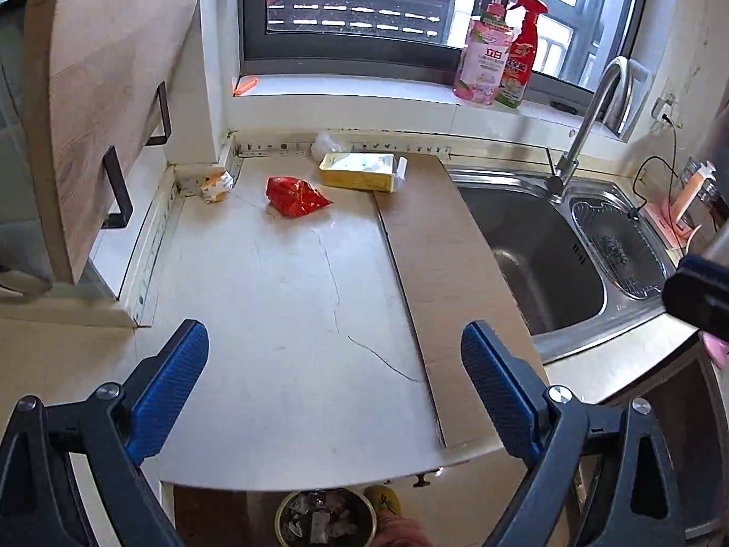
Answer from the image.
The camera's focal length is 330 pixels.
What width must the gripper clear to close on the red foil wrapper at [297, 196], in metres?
approx. 0.059m
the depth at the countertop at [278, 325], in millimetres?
approx. 369mm
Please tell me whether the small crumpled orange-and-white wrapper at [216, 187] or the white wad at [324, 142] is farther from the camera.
the white wad
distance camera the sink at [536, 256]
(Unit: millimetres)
approx. 672mm
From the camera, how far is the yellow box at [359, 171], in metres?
approx. 0.509m
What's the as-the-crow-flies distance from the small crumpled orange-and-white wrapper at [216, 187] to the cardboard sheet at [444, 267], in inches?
approx. 13.8in
